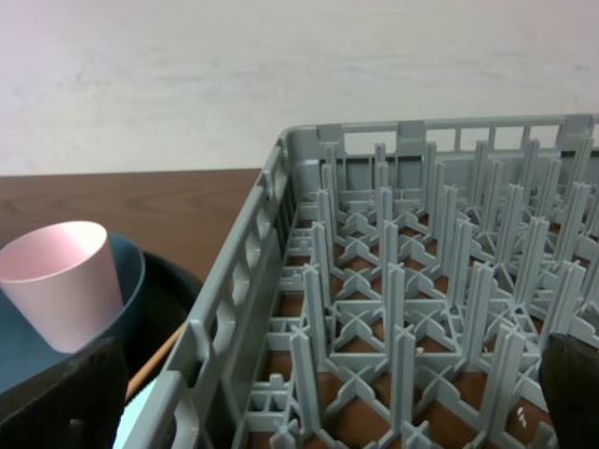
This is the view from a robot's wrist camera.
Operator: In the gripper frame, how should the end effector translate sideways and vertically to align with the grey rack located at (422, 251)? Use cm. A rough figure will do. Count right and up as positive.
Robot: (+8, -11)
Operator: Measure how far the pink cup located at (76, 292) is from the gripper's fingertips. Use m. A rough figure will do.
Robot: 0.26
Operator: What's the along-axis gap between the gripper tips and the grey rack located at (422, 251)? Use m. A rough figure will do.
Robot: 0.27
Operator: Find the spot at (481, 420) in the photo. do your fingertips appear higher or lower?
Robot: higher
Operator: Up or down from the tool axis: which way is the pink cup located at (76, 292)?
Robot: down
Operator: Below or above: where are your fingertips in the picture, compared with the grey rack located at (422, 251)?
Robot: below
